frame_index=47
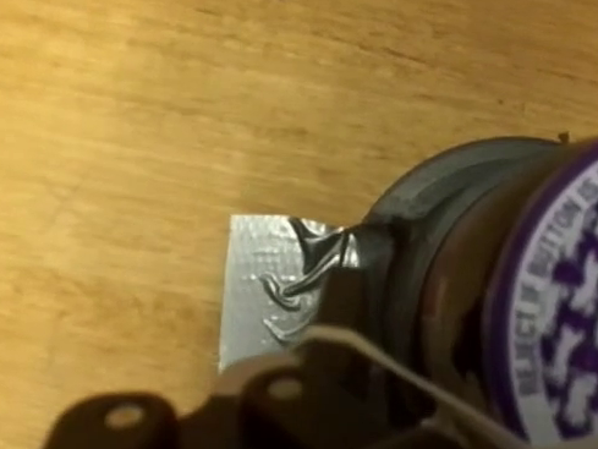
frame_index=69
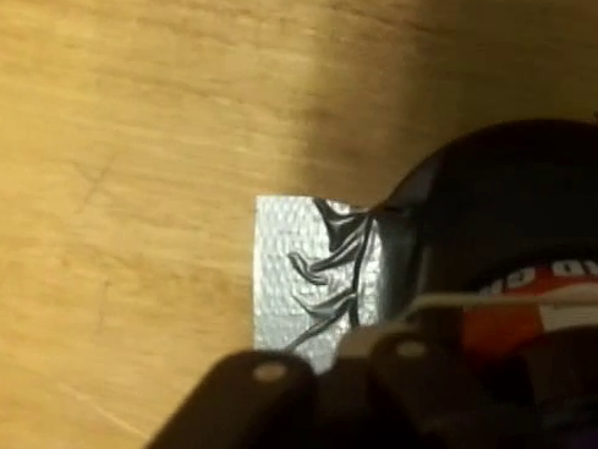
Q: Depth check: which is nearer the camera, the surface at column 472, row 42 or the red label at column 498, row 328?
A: The red label at column 498, row 328.
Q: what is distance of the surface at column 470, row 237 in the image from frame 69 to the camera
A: About 20.2 cm.
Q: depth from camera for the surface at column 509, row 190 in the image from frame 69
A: About 21.4 cm.
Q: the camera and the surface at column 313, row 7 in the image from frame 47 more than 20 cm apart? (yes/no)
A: Yes.
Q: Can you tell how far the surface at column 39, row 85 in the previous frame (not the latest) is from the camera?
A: About 25.9 cm.
